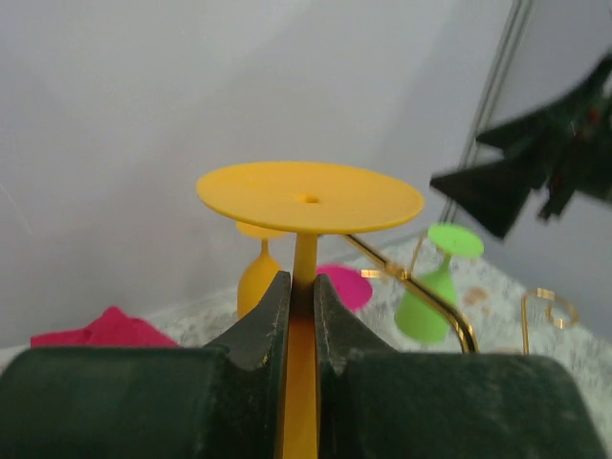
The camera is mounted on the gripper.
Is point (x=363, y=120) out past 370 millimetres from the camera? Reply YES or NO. YES
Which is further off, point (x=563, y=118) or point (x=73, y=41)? Point (x=73, y=41).
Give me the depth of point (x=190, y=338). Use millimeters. I'd estimate 680 millimetres.
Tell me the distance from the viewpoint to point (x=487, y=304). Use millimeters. 820 millimetres or so.
